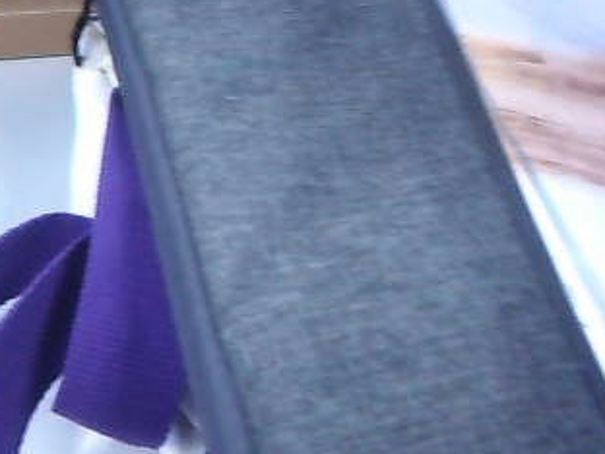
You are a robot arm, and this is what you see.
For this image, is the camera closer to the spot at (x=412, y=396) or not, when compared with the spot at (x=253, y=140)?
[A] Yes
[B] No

[A]

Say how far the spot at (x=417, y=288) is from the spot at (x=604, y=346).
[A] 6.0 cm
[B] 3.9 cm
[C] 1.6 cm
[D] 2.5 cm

[B]

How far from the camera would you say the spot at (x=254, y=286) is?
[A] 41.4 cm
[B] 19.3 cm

[B]

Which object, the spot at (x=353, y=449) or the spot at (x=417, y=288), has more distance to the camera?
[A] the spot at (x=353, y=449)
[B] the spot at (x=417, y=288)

[B]

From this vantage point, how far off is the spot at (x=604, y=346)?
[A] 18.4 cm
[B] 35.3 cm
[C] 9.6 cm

[A]

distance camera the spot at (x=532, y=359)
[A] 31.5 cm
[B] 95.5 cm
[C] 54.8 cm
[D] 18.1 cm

[D]

